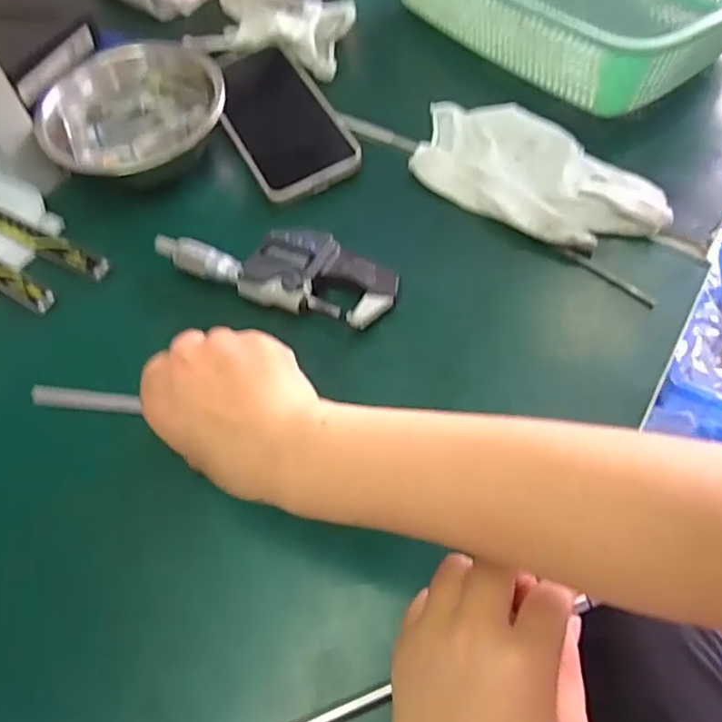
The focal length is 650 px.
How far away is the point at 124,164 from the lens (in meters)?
0.452

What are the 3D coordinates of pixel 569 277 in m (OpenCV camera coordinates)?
(0.132, -0.052, 0.406)

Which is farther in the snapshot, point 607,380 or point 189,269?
point 189,269

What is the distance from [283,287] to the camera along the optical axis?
39.4 centimetres

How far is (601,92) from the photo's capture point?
443 millimetres

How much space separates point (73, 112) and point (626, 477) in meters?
0.439

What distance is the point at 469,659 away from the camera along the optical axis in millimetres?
249

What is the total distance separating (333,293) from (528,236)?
0.130 m

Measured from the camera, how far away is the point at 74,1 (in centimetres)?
57.7

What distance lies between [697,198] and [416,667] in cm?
35.9

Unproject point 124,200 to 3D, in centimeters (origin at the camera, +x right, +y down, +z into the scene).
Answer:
(-16.8, -11.4, 46.4)

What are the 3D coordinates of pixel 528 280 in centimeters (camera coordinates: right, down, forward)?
(10.6, -5.1, 40.9)

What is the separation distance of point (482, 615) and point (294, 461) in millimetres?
99

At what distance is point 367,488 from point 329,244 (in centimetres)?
19.5

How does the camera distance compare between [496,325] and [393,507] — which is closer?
[393,507]

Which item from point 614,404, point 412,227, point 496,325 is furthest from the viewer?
point 412,227

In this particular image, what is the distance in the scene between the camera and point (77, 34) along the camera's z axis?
1.589 ft

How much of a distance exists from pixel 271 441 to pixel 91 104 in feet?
1.091

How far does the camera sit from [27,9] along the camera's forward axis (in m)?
0.543

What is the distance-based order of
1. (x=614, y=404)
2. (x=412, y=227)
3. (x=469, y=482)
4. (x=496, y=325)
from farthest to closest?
1. (x=412, y=227)
2. (x=496, y=325)
3. (x=614, y=404)
4. (x=469, y=482)

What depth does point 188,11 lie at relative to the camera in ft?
1.927

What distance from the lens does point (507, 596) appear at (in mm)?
271

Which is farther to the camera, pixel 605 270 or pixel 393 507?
pixel 605 270
